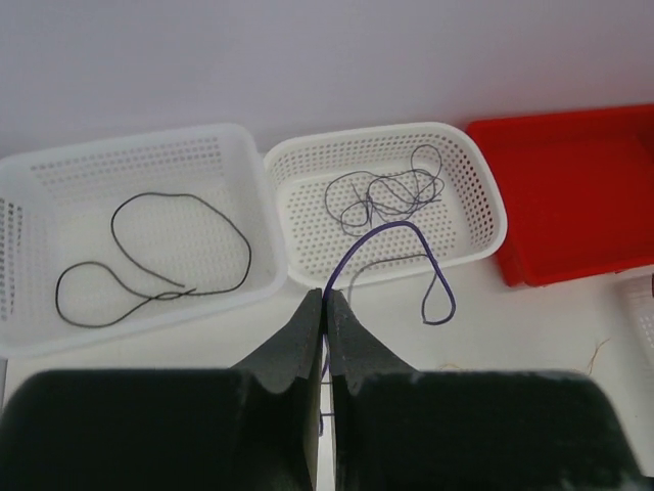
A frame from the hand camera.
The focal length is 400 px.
[INFO] estimated depth of the spot at (635, 358): 63.8 cm.
[INFO] further back: the spot at (401, 61) or the spot at (503, 266): The spot at (503, 266).
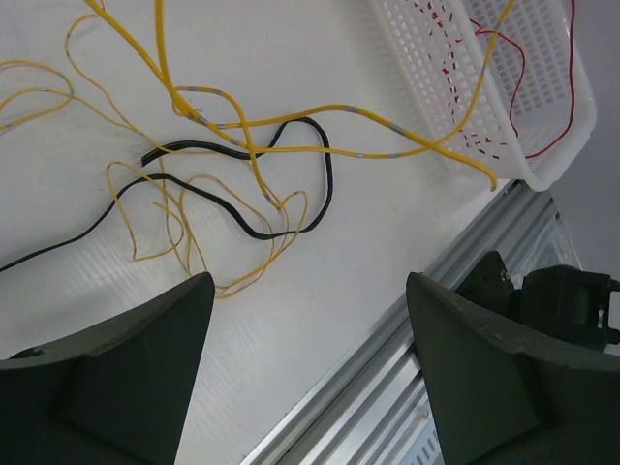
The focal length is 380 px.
[INFO] estimated depth of the spot at (512, 157): 38.9 cm.
[INFO] further back: the spot at (487, 267) or the spot at (218, 333): The spot at (487, 267).
